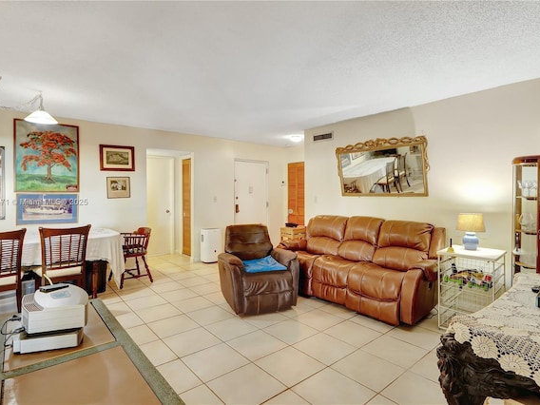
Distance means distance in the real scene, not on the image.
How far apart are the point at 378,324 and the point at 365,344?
1.61ft

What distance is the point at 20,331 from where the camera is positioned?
1466 millimetres

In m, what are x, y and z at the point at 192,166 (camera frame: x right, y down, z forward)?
(-1.43, -0.66, 5.81)

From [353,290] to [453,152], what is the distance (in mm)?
1943

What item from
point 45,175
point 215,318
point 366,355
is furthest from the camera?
point 45,175

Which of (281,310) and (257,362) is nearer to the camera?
(257,362)

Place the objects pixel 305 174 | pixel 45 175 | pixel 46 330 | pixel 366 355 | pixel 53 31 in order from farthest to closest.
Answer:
1. pixel 305 174
2. pixel 45 175
3. pixel 366 355
4. pixel 53 31
5. pixel 46 330

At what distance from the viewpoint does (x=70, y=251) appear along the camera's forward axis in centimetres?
351

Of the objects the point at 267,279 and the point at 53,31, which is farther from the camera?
the point at 267,279

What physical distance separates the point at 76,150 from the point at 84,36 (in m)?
2.75

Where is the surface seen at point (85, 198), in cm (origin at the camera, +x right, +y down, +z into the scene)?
(-272, -6, 461)

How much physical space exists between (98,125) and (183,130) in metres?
1.30

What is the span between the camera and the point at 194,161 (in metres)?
5.80

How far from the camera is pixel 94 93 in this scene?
11.3 ft

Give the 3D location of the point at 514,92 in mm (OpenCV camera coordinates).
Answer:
(2422, -1086, 3103)

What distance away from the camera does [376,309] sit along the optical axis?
126 inches

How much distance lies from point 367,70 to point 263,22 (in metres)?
1.20

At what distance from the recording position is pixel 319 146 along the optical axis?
507cm

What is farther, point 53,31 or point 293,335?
point 293,335

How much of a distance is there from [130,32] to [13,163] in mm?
3089

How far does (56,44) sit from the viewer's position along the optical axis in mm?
2358

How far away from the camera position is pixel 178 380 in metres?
2.26

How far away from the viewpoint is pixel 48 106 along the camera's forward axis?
3895mm
